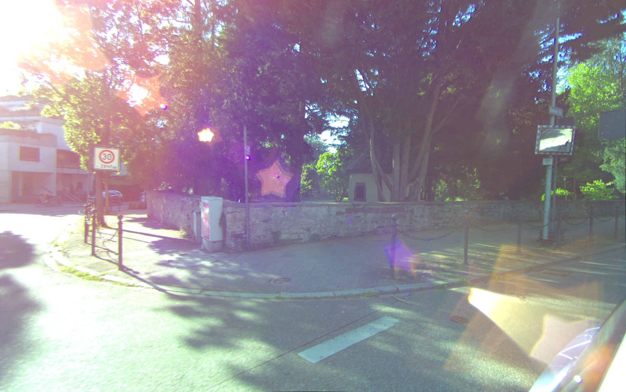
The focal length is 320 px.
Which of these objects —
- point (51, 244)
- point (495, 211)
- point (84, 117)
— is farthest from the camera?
point (495, 211)

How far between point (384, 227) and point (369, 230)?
22.2 inches

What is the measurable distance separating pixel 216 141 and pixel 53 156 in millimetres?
33195

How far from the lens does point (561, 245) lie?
27.7ft

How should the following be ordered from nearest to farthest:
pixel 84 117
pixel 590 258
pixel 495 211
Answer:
pixel 590 258 → pixel 84 117 → pixel 495 211

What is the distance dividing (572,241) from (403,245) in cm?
506

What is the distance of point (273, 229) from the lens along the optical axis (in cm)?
795

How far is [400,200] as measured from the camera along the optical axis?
10.4m

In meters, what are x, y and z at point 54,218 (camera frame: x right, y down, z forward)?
(-14.64, 1.43, 18.64)

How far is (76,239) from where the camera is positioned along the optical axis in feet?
31.8

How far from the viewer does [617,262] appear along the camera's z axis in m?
6.78

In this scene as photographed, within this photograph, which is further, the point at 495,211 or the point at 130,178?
the point at 130,178

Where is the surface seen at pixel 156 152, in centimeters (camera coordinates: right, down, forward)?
(-710, -178, 1515)

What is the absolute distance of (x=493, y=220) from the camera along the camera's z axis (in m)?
12.7

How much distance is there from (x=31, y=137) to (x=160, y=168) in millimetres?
31651

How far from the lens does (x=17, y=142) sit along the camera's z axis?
32828 millimetres

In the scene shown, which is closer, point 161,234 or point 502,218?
point 161,234

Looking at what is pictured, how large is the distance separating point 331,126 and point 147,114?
744 cm

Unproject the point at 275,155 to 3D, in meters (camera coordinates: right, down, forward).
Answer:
(-2.37, -2.51, 22.78)

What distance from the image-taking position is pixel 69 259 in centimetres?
708

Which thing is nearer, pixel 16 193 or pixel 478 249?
pixel 478 249

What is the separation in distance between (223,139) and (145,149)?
12.8ft

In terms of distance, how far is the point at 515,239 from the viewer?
9.03 meters
